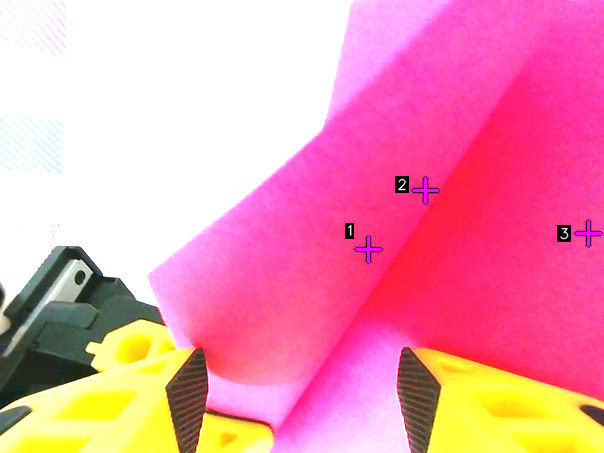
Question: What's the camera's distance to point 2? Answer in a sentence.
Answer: That's 88 millimeters.

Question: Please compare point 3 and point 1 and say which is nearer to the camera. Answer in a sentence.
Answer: Point 3 is the nearer one.

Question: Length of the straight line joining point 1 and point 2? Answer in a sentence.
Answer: That's roughly 20 millimeters.

